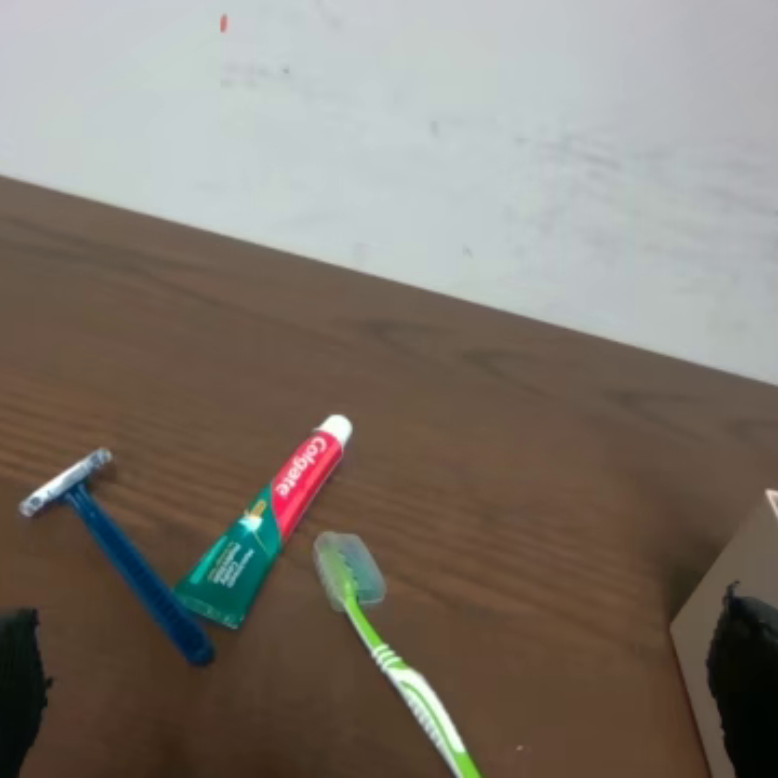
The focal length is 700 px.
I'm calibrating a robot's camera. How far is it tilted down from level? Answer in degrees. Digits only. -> 31
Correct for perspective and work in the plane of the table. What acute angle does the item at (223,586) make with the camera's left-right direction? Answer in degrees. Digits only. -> 66
